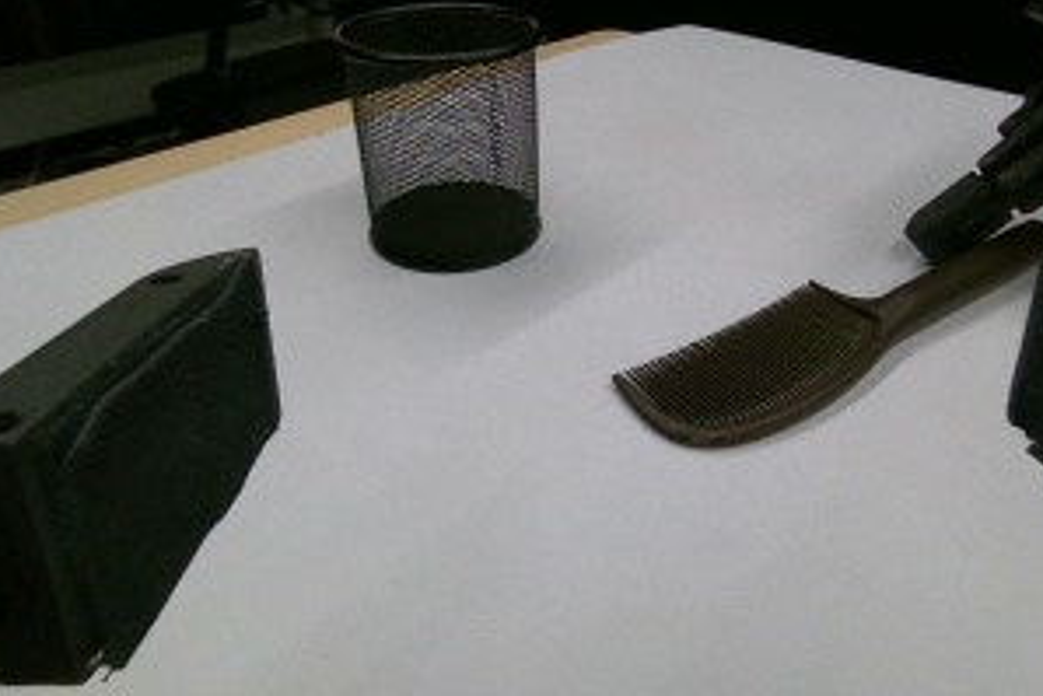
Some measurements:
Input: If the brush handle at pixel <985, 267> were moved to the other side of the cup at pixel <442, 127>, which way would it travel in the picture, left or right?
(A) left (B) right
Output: A
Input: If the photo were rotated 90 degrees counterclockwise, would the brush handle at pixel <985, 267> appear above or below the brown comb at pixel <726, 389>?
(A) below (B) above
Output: B
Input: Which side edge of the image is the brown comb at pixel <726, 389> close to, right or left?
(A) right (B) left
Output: A
